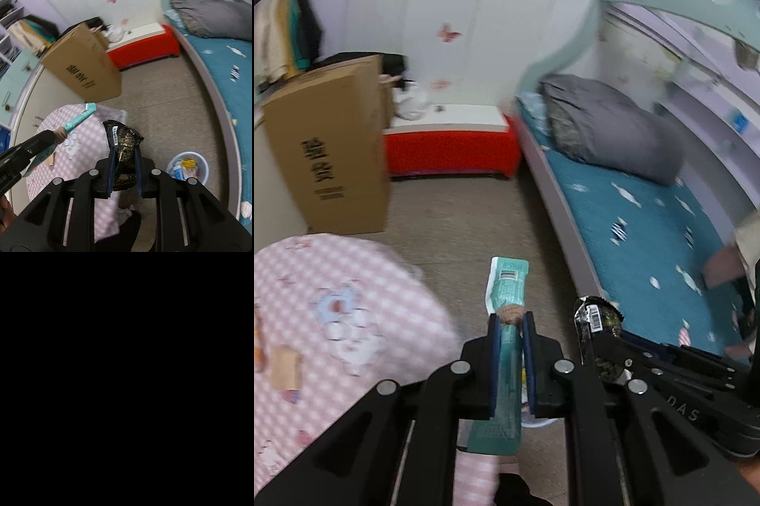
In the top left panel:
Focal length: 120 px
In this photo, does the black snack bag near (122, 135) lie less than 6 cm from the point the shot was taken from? No
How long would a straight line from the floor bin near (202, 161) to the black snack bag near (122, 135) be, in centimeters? 64.6 cm
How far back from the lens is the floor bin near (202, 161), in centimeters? 55.9 cm
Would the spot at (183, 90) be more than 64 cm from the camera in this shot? Yes
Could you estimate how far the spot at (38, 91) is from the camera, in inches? 30.8 in
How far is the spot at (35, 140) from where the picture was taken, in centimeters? 10.1 cm
